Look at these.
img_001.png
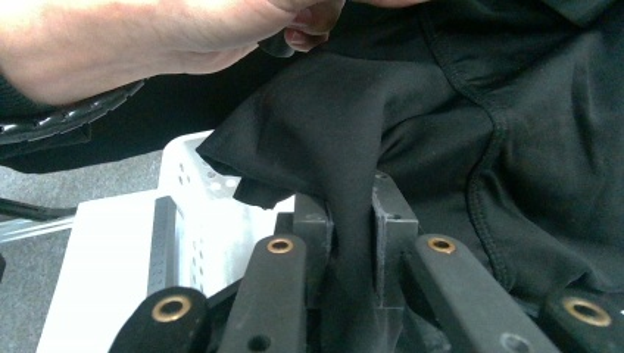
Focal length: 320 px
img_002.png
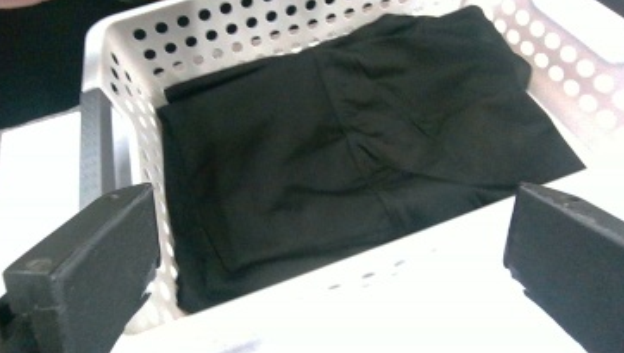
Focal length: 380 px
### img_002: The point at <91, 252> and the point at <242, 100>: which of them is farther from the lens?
point at <242, 100>

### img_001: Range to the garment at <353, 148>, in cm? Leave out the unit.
9.1

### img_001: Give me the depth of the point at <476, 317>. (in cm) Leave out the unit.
5.0

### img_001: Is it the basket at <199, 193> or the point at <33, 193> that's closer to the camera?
basket at <199, 193>

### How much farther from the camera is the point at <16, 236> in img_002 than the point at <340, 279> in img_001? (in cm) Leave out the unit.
16.6

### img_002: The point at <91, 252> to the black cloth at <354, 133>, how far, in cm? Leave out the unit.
19.6

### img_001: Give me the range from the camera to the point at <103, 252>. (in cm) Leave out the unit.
29.5

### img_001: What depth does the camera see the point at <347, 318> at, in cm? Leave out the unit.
7.8

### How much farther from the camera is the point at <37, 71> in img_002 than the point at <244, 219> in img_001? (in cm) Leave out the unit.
56.0

